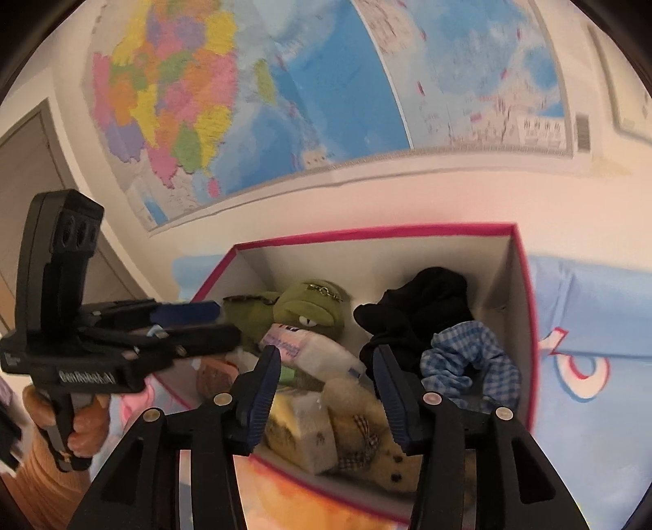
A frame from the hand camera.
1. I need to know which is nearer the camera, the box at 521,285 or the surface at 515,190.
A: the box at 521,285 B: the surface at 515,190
A
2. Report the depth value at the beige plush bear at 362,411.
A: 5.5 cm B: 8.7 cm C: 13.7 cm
C
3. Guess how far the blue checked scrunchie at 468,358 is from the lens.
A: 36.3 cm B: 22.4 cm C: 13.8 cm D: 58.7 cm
C
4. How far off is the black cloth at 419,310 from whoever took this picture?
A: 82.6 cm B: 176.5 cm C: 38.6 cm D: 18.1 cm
D
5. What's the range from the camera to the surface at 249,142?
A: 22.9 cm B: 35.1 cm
A
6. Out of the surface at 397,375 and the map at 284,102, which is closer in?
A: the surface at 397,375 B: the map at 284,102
A
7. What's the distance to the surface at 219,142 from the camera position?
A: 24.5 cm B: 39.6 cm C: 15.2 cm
A
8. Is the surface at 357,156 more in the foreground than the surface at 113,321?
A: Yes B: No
B
